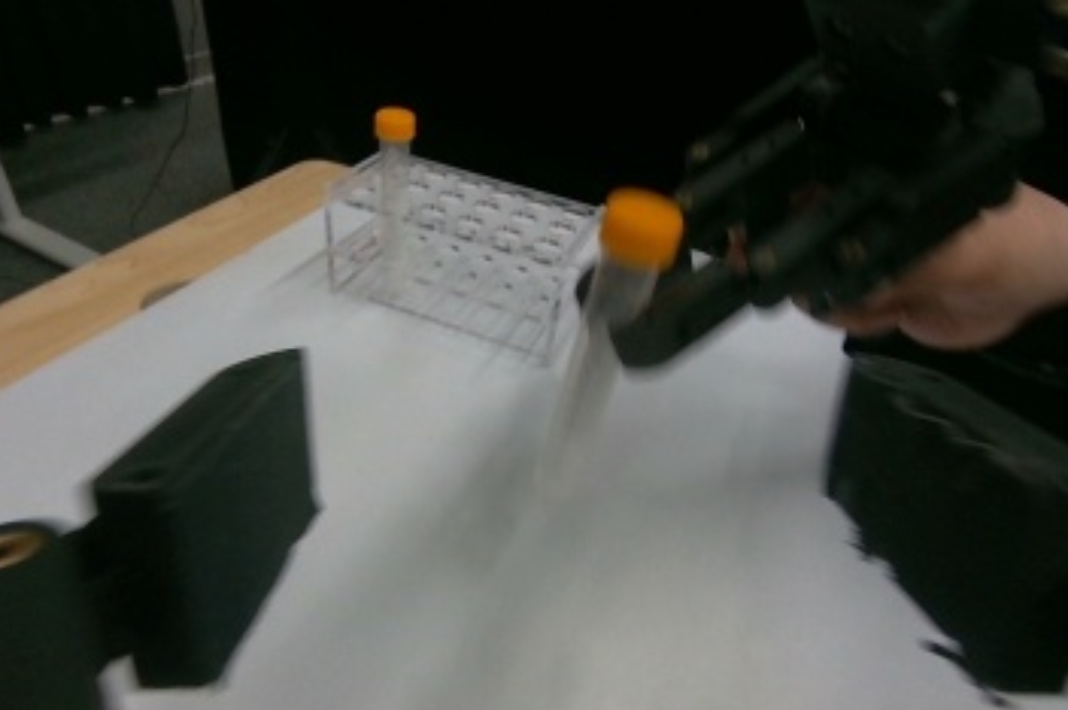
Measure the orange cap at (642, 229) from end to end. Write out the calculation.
True size ≈ 2.0 cm
Endpoints: (605, 219), (679, 239)
Size in pixels = sqrt((679 - 605)^2 + (239 - 219)^2) = 77 px
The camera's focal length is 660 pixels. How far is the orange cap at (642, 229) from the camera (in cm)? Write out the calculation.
Distance from the camera = focal length * true size / size in pixels = 660 * 2.0 / 77 = 17.1 cm
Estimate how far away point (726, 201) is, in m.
0.220
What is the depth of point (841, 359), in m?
0.434
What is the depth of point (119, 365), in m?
0.354
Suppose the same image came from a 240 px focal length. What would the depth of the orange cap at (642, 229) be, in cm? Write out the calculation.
Distance from the camera = focal length * true size / size in pixels = 240 * 2.0 / 77 = 6.2 cm
